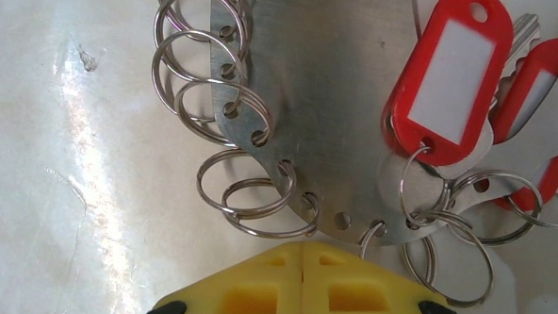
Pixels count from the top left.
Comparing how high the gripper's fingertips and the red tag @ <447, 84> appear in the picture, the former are lower.
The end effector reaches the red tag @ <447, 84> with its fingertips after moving 3cm to the right, 4cm up and 1cm forward.
